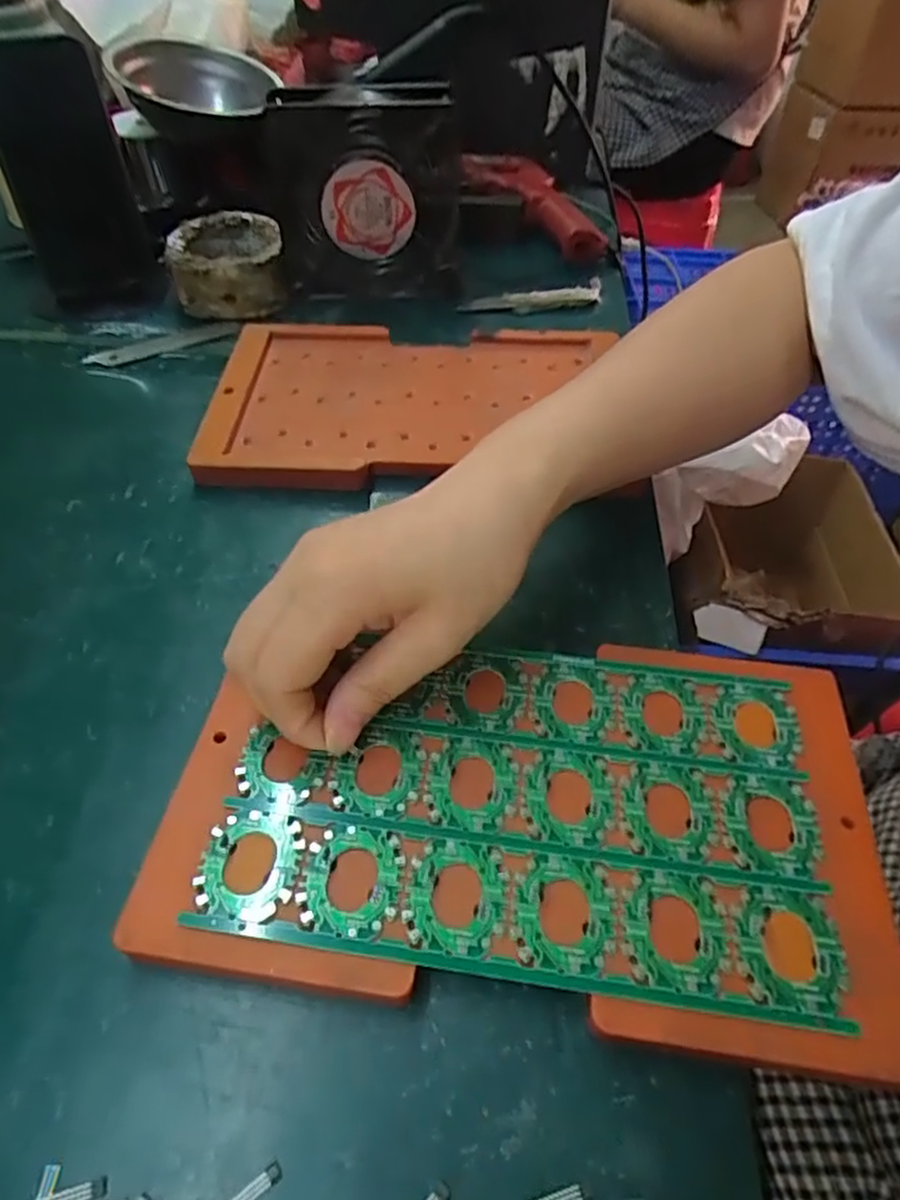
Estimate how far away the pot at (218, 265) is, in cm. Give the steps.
Opposite edges: (164, 261), (282, 261)
Real size ≈ 8.3 cm
Apparent size = 282 − 164 = 118 px
Focal length ≈ 700 px
Depth = focal length × real size ÷ apparent size = 700 × 8.3 ÷ 118 = 49.2 cm
